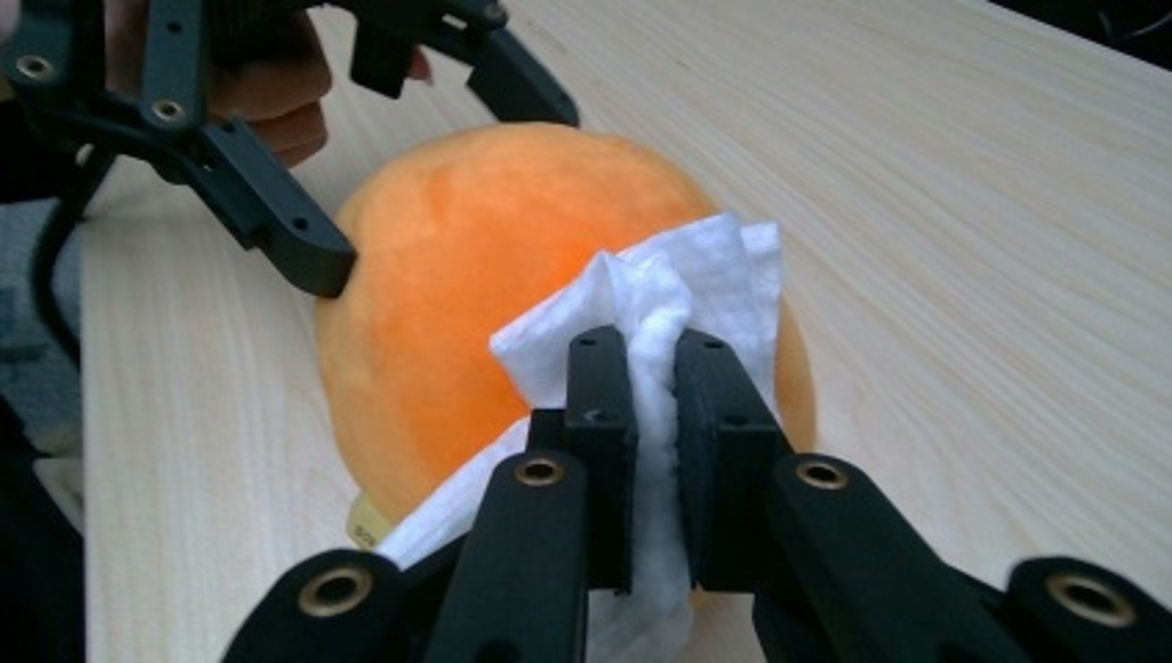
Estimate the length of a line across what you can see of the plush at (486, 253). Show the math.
Actual size ≈ 9.4 cm
Edges: (332, 419), (596, 136)
Size in pixels = √((596 − 332)² + (419 − 136)²) = 387 px
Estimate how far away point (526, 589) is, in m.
0.051
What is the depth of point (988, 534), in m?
0.184
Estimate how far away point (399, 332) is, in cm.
11.8
